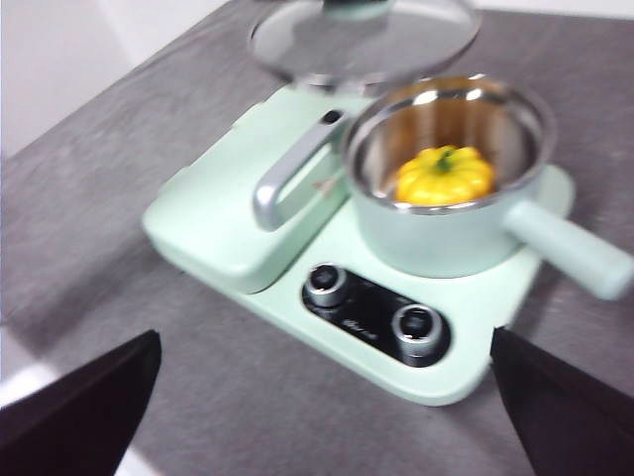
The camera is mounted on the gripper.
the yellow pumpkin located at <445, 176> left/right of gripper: Right.
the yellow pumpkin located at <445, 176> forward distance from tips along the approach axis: 0.253m.
